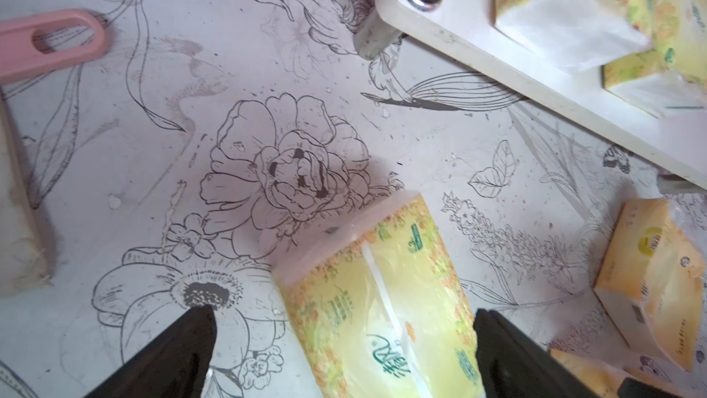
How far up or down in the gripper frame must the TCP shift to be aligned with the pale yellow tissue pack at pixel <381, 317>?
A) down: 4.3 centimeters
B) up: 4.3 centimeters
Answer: A)
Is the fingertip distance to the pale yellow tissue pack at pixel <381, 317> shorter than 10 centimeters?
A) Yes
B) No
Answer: A)
